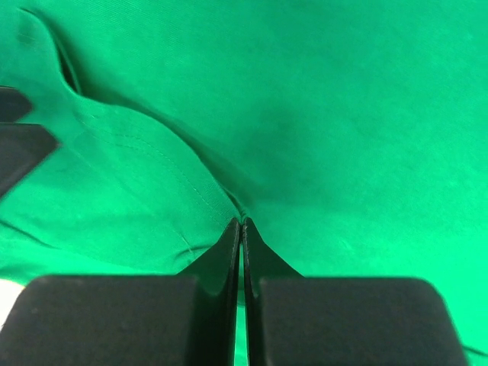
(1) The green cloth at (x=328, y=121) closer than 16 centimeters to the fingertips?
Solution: Yes
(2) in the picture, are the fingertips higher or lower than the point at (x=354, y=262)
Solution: Higher
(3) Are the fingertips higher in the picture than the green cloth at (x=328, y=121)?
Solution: No
